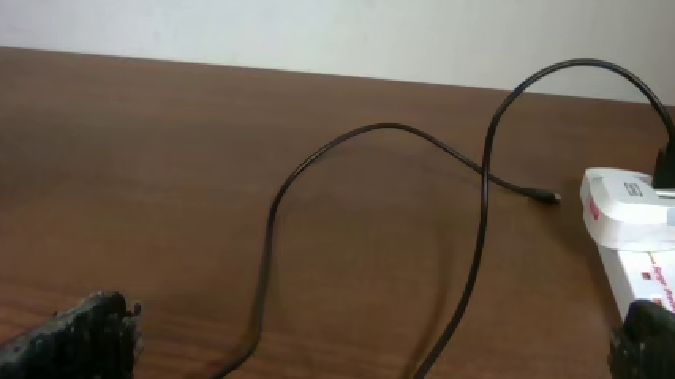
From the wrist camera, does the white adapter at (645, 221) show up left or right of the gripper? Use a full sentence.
Compared with the jaws, the white adapter is off to the right.
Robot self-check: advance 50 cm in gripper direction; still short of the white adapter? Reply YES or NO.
NO
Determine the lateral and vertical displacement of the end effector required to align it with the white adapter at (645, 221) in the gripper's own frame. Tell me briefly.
Shift 17.0 cm to the right and 11.7 cm down.
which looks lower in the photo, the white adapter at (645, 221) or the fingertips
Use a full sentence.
In the photo, the fingertips appear lower than the white adapter at (645, 221).
